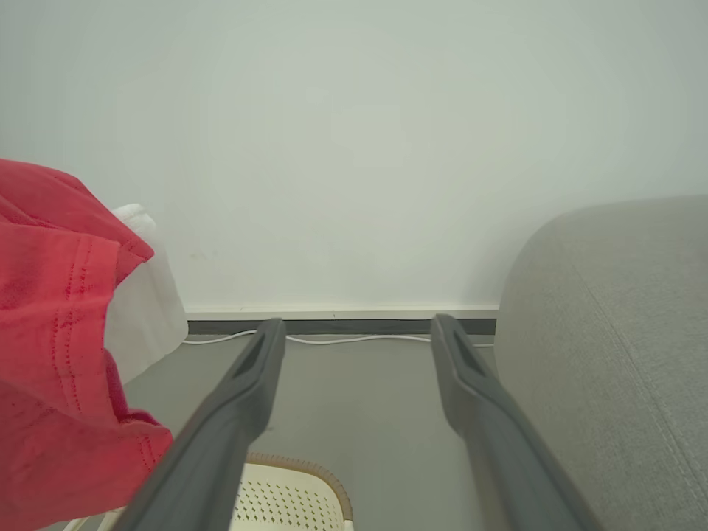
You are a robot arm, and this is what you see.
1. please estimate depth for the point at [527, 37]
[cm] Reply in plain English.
From the viewpoint of this photo, the point at [527, 37] is 49 cm away.
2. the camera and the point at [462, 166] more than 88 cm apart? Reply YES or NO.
NO
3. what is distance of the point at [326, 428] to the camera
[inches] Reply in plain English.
The camera sees the point at [326, 428] at a depth of 25 in.
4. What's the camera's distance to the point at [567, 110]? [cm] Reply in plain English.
The range from the camera to the point at [567, 110] is 53 cm.
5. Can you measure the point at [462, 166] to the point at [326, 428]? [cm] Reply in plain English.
The distance of the point at [462, 166] from the point at [326, 428] is about 51 cm.
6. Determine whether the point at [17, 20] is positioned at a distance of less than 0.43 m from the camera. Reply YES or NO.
NO
